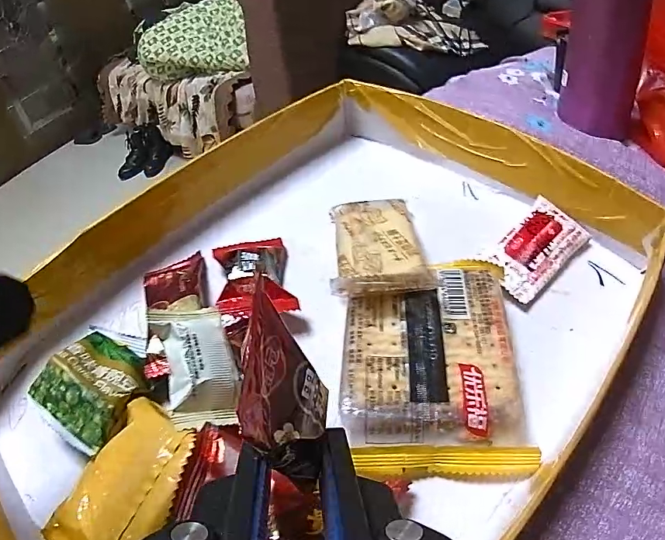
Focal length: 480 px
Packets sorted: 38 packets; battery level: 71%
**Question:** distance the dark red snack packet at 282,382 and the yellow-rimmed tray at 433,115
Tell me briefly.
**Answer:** Just about 22.9 centimetres.

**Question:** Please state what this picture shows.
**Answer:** The picture shows a gripper holding a dark red snack packet above a shallow, gold-edged box containing assorted wrapped snacks.

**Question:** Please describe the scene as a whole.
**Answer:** A shallow box with a white interior and gold-coloured sides holds several packaged snacks, including a clear packet of crackers, while a gripper grasps a dark red packet. The box is beside a purple cloth on which a purple cylindrical object stands. In the background, there are a pair of black boots, a patterned fabric covering with a green cushion-like item on it, and a black leather-like seat.

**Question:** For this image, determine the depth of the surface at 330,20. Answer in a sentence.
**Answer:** I'd estimate 121.3 centimetres.

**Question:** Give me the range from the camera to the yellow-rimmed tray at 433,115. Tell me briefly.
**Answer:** Approximately 28.4 centimetres.

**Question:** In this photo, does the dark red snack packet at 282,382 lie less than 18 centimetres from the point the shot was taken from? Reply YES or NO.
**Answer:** YES

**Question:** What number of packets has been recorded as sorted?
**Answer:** The number of packets sorted is 38.

